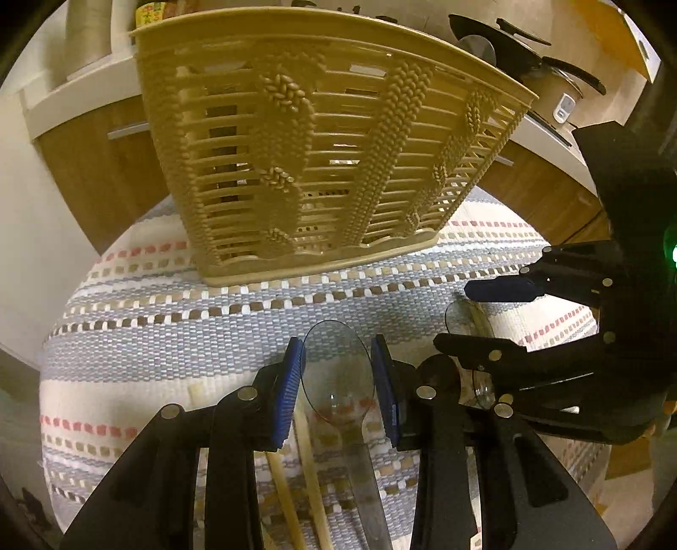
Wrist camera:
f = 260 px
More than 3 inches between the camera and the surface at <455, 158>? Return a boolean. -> true
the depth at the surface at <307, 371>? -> 0.138 metres
